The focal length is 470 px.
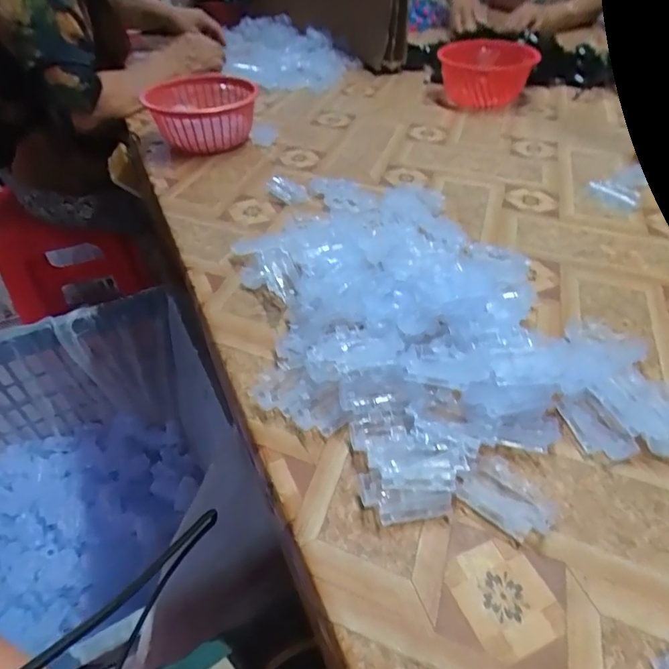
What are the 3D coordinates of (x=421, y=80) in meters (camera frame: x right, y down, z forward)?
(0.180, -0.528, 0.986)

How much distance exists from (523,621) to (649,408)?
203 mm

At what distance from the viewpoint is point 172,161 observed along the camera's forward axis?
768 mm

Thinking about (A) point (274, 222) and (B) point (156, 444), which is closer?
(A) point (274, 222)

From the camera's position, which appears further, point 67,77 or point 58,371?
point 58,371

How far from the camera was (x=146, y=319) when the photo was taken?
1.023 m

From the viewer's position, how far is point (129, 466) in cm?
106.6

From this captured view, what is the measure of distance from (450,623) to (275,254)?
380 millimetres

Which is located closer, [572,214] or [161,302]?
[572,214]

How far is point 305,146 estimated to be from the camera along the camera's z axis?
0.806 m

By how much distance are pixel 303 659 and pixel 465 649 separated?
15.8 centimetres

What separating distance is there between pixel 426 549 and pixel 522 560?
6.4cm

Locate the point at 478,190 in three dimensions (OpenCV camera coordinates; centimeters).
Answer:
(20.5, -20.4, 67.4)

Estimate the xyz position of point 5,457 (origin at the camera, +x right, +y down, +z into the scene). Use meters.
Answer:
(-0.734, 0.275, 1.059)

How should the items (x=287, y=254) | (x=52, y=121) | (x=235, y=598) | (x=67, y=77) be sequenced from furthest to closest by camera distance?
(x=52, y=121) > (x=67, y=77) > (x=235, y=598) > (x=287, y=254)

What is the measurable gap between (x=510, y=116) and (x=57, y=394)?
3.566 feet

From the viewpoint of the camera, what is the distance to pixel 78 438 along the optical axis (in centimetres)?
110.9

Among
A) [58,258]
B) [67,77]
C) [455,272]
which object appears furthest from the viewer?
[58,258]

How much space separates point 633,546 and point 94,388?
1.062 m

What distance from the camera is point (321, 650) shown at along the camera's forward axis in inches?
15.02

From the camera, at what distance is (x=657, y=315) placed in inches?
19.16

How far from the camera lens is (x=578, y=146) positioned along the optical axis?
75.8 cm

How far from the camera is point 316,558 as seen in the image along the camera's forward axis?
31.7 cm
